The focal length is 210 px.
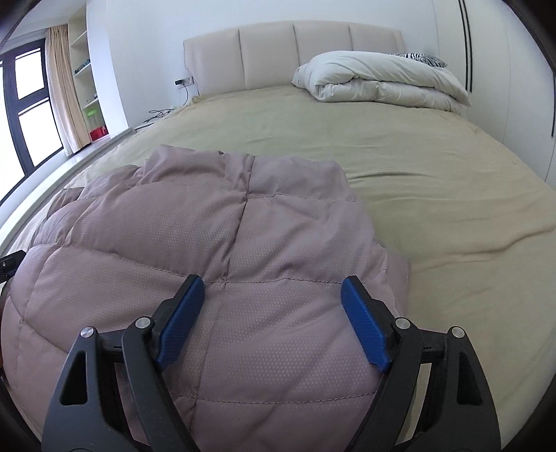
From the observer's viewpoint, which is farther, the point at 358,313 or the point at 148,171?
the point at 148,171

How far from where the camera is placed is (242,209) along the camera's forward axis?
0.490 feet

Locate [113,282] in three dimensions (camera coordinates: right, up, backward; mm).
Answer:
(-97, -33, -103)

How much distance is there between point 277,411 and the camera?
66 millimetres

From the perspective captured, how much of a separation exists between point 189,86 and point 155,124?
0.946 metres

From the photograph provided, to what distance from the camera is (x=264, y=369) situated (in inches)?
3.05

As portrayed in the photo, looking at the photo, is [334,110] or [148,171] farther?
[334,110]

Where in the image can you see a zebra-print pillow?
[422,59]

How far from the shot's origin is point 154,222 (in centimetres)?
13.0

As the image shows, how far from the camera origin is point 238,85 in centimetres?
136.0

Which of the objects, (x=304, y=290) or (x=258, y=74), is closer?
(x=304, y=290)

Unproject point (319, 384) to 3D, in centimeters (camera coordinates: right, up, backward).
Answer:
(2.0, -6.4, -7.0)

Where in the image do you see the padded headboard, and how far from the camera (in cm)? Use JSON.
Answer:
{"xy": [295, 52], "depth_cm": 113.7}

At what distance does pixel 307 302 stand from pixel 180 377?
2.89 inches

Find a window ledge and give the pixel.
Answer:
(87, 153)

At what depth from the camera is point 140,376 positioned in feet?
0.144

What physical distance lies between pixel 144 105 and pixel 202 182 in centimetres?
205.5

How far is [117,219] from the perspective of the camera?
5.03 inches

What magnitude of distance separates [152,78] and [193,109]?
1017mm

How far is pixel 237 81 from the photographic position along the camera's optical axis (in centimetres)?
134.4
